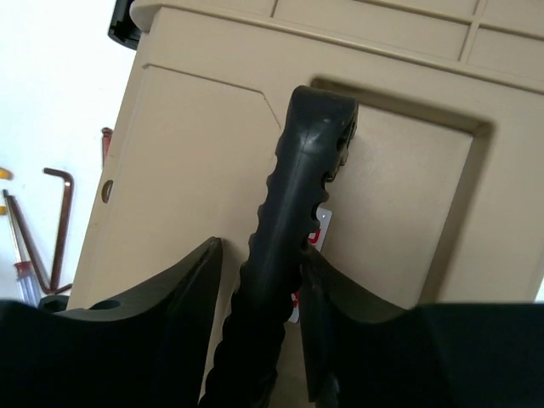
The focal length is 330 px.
what is distance between the surface at column 244, row 48 and the black handle at pixel column 297, row 170
Measure in centimeters.
=> 8 cm.
Guess how far the surface at column 271, row 76 is from the lens. Measure in centimeters.
=> 15 cm.
What's the range from the camera to the surface at column 208, row 96 in centimeters?
=> 15 cm.
What distance is there between the surface at column 208, row 96 and the surface at column 237, row 124 in centimeters?
=> 2 cm.
